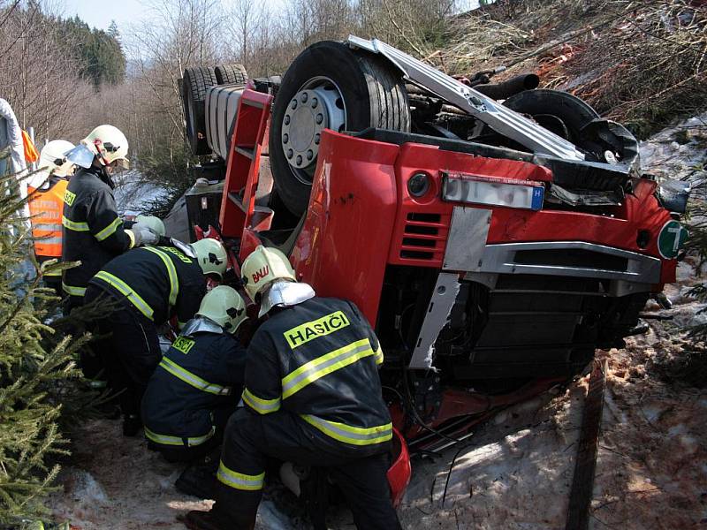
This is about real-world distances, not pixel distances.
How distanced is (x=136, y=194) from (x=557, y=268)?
50.0 ft

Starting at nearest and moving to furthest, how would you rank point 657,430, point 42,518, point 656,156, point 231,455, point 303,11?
1. point 42,518
2. point 231,455
3. point 657,430
4. point 656,156
5. point 303,11

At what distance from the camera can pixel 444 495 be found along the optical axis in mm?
3018

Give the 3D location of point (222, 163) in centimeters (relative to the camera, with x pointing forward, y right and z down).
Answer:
(657, -147, -113)

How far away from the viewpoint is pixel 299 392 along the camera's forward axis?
2.34m

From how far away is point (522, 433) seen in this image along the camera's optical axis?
329cm

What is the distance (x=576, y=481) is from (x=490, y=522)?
0.46 meters

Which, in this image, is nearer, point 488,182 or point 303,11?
point 488,182

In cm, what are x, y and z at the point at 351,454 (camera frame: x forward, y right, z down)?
(238, -1, 77)

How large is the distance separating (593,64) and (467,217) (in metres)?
5.99

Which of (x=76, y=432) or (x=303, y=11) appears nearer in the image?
(x=76, y=432)

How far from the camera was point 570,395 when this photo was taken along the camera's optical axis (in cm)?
350

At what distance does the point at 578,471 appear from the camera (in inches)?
114

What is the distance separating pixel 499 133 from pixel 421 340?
128 centimetres

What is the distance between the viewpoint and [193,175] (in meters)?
13.2

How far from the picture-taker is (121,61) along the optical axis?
3756 cm

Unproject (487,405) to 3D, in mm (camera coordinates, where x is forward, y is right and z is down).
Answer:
(3377, 771, 806)

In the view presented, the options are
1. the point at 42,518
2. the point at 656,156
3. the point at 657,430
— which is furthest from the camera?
the point at 656,156

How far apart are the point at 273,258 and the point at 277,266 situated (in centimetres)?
5

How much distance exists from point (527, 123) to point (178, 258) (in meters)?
2.19

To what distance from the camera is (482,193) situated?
240 centimetres

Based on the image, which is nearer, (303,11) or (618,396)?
(618,396)

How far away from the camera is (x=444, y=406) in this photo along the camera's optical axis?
3246 mm
